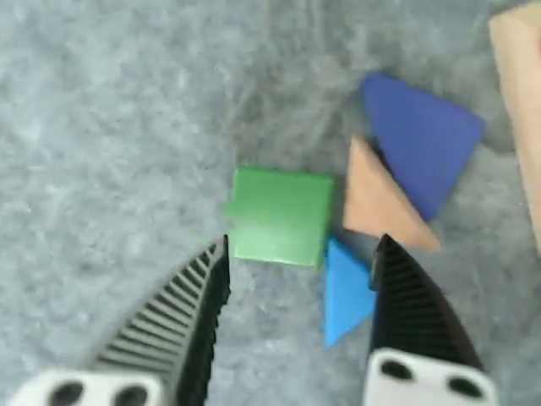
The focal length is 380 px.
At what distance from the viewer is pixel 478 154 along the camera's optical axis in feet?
0.421

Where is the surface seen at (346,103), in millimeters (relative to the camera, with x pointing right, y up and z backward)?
(27, 31, -125)

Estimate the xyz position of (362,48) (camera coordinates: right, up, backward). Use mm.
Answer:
(31, 47, -120)

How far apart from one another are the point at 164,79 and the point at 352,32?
6.1 cm

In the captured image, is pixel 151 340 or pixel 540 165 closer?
pixel 151 340

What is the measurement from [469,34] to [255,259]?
0.322 ft

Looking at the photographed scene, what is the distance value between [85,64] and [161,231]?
0.061 meters

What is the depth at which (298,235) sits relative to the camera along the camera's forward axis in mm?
129

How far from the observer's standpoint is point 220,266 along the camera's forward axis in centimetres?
11.0

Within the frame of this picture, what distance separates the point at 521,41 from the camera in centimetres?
11.4

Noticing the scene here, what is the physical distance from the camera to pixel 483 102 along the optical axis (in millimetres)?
124

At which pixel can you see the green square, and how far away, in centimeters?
(282, 214), 12.7 centimeters

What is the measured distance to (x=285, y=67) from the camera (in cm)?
12.3

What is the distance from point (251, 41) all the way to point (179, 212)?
63 mm

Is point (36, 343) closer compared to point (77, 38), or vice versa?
point (77, 38)

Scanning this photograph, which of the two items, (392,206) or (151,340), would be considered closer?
(151,340)

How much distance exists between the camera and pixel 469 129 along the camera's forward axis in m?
0.117

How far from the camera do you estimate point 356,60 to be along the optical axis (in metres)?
0.121
